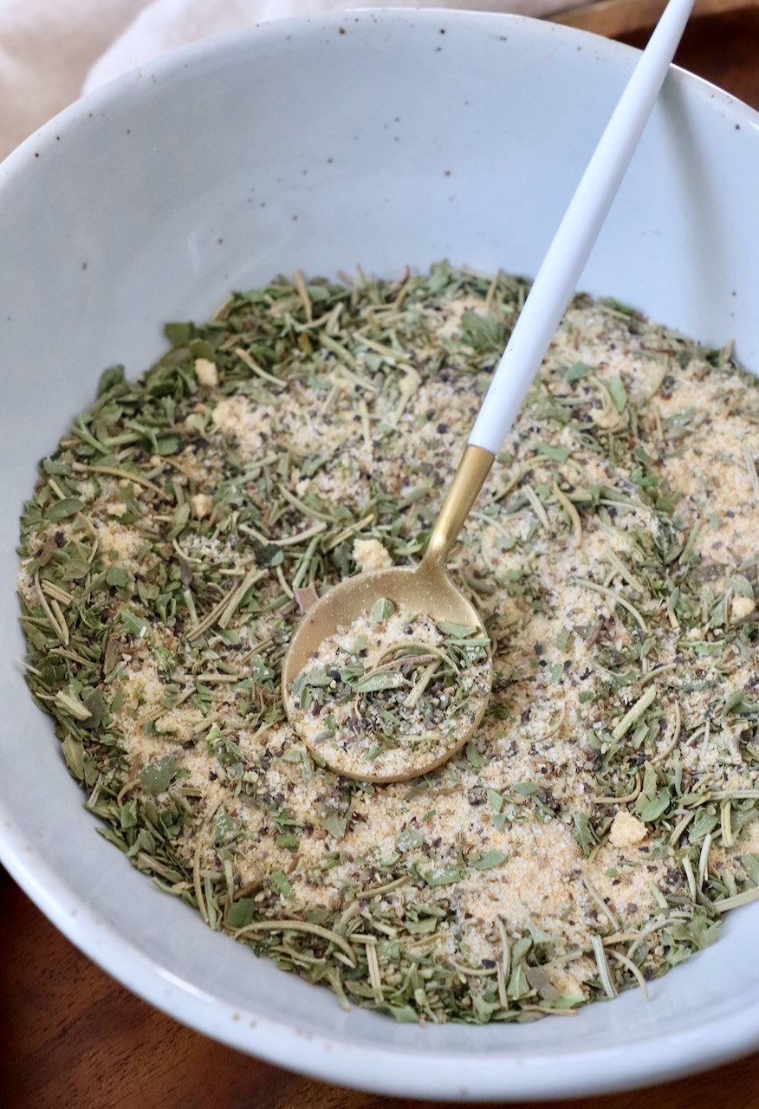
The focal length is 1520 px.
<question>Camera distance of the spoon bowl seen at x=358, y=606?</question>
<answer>about 21.6 centimetres</answer>
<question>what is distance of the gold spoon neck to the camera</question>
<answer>about 21.3 centimetres</answer>
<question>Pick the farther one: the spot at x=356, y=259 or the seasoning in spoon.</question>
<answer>the spot at x=356, y=259</answer>
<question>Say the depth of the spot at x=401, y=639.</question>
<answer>about 21.3 centimetres</answer>
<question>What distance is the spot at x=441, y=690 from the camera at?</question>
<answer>about 20.8 centimetres</answer>
